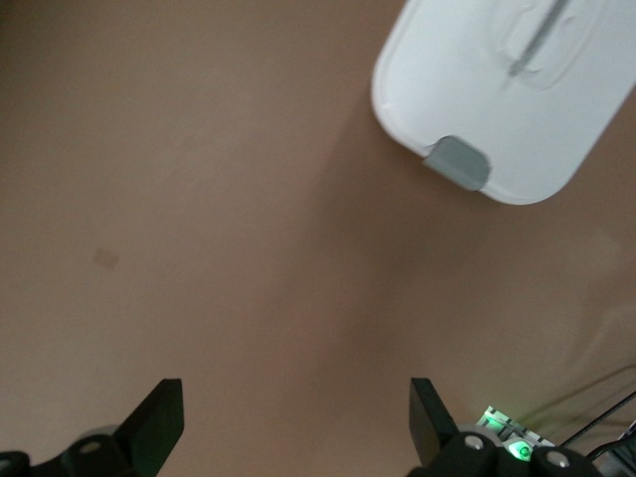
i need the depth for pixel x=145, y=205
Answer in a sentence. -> The z-distance from the camera to pixel x=145, y=205 is 477 mm.
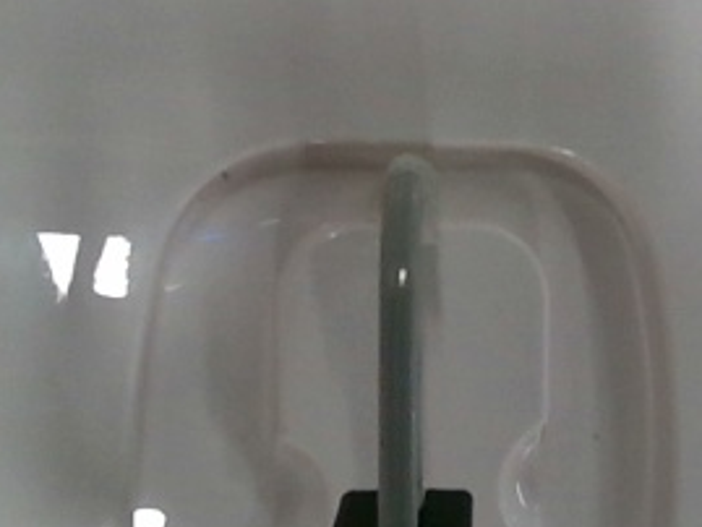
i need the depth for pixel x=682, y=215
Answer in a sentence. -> The z-distance from the camera to pixel x=682, y=215 is 207 mm.
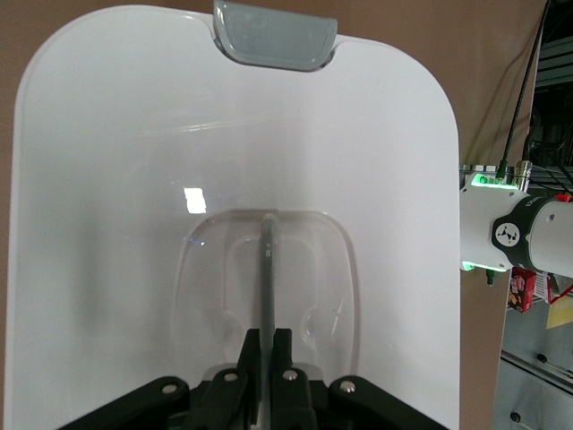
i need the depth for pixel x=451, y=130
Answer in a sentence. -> The z-distance from the camera to pixel x=451, y=130 is 201 mm.
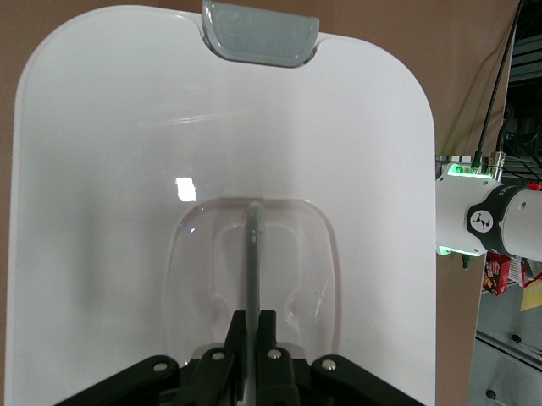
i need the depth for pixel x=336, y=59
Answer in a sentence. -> The z-distance from the camera to pixel x=336, y=59 is 196 mm.
